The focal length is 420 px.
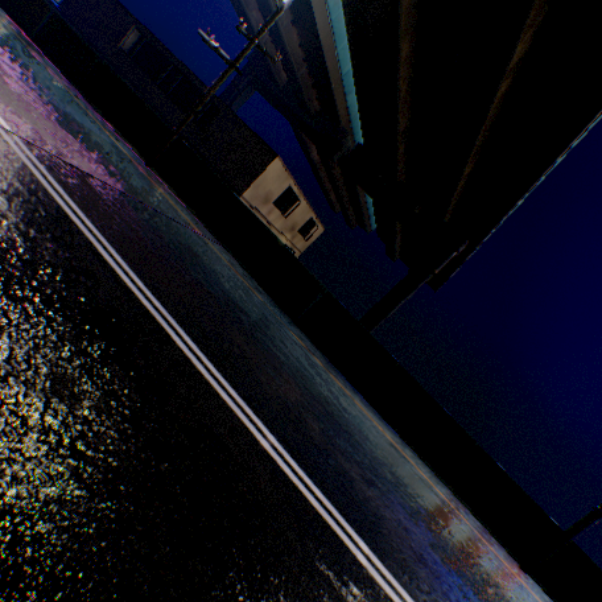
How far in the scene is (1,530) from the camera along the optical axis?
1.63 metres

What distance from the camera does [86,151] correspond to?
833cm

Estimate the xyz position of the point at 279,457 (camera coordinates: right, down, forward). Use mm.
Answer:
(-237, 1640, 4302)

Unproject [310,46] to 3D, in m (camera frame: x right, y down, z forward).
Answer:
(0.71, -21.86, 38.13)

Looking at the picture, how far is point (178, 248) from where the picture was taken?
8.05 m

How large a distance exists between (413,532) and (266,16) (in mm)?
39952

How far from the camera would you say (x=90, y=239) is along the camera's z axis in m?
4.88

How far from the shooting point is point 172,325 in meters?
4.81

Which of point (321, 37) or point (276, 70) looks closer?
point (321, 37)

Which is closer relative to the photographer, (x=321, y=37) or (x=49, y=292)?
(x=49, y=292)

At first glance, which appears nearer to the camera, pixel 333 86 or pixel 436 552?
pixel 436 552

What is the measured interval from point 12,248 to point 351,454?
522 centimetres

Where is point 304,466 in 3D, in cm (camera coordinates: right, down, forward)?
(3, 187, 463)

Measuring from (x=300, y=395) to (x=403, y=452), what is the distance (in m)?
4.49

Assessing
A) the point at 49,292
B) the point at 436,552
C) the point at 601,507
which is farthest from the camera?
the point at 601,507

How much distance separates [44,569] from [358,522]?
3.69 m

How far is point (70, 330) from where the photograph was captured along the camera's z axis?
313 centimetres

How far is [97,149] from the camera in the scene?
9.24 m

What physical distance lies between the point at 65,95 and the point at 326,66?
104 feet

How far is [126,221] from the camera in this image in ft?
21.9

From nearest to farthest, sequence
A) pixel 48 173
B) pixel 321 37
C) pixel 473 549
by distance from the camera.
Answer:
pixel 48 173 → pixel 473 549 → pixel 321 37

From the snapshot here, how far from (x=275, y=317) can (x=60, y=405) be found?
8075 millimetres

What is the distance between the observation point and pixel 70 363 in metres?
2.82
